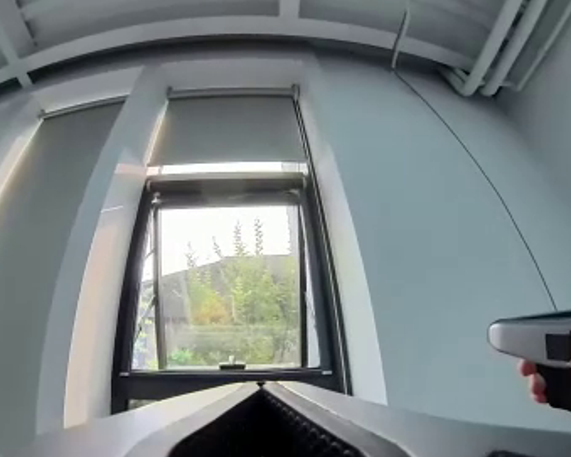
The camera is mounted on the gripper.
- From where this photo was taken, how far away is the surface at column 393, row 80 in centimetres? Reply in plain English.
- About 136.9 centimeters.
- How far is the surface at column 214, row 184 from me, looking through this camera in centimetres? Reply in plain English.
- The surface at column 214, row 184 sits about 108.3 centimeters away.
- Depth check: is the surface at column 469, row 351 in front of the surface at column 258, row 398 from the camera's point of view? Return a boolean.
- False
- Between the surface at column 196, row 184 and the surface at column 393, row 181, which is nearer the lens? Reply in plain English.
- The surface at column 393, row 181 is closest.
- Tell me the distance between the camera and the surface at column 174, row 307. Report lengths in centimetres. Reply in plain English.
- 105.9 centimeters, roughly.
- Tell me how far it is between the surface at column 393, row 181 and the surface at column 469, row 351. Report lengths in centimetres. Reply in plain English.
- Straight line: 59.2 centimeters.
